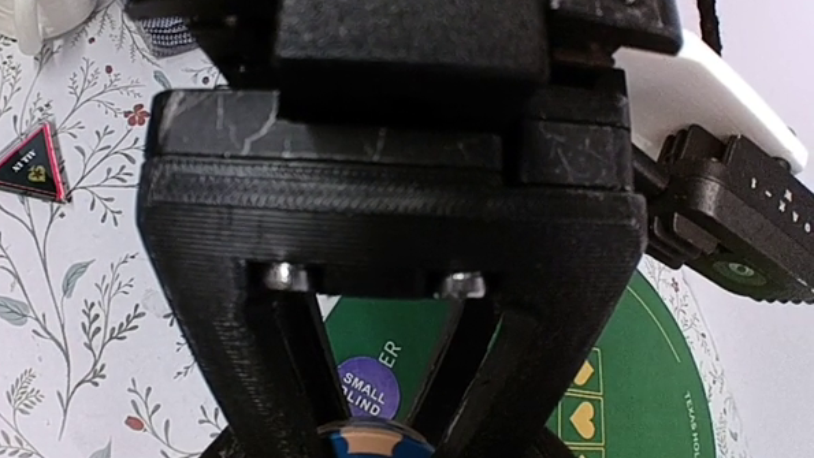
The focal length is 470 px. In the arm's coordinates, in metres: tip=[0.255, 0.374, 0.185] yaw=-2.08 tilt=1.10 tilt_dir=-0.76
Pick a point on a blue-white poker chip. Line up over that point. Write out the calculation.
Blue-white poker chip: pixel (383, 455)
Spot straight below the gripper: (384, 428)
Offset right in the image ~ -0.012 m
Offset up in the image ~ -0.008 m
Image right, in the arm's axes = (cos(yaw), sin(yaw)) = (cos(-2.08), sin(-2.08)) = (-0.487, -0.873)
Image up, in the arm's axes = (-sin(yaw), cos(yaw)) = (0.873, -0.487)
Move = offset right * image right + offset up * image up = -0.012 * (-0.487, -0.873) + (-0.008) * (0.873, -0.487) = (-0.001, 0.014) m
Target = tip + move = (0.255, 0.374) + (-0.001, 0.014) = (0.254, 0.388) m
Length of the move = sqrt((-0.001)**2 + 0.014**2) = 0.014 m
Already lined up (within 0.02 m)? 0.014 < 0.02, so yes
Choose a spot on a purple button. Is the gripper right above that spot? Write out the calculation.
Purple button: pixel (371, 391)
Spot straight below the gripper: (384, 428)
Offset right in the image ~ 0.072 m, after correcting for the viewing angle (in raw pixels, the point is left of the landing spot)
Offset up in the image ~ 0.040 m
Image right, in the arm's axes = (cos(yaw), sin(yaw)) = (cos(-2.08), sin(-2.08)) = (-0.487, -0.873)
Image up, in the arm's axes = (-sin(yaw), cos(yaw)) = (0.873, -0.487)
Move = offset right * image right + offset up * image up = 0.072 * (-0.487, -0.873) + 0.040 * (0.873, -0.487) = (0.000, -0.082) m
Target = tip + move = (0.255, 0.374) + (0.000, -0.082) = (0.255, 0.292) m
Length of the move = sqrt(0.000**2 + (-0.082)**2) = 0.082 m
Lined up (within 0.02 m)? 0.082 >= 0.02, so no
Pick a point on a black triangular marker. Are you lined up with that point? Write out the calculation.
Black triangular marker: pixel (28, 166)
Spot straight below the gripper: (384, 428)
Offset right in the image ~ -0.168 m
Offset up in the image ~ 0.141 m
Image right, in the arm's axes = (cos(yaw), sin(yaw)) = (cos(-2.08), sin(-2.08)) = (-0.487, -0.873)
Image up, in the arm's axes = (-sin(yaw), cos(yaw)) = (0.873, -0.487)
Move = offset right * image right + offset up * image up = -0.168 * (-0.487, -0.873) + 0.141 * (0.873, -0.487) = (0.205, 0.078) m
Target = tip + move = (0.255, 0.374) + (0.205, 0.078) = (0.460, 0.452) m
Length of the move = sqrt(0.205**2 + 0.078**2) = 0.219 m
Lined up (within 0.02 m)? 0.219 >= 0.02, so no
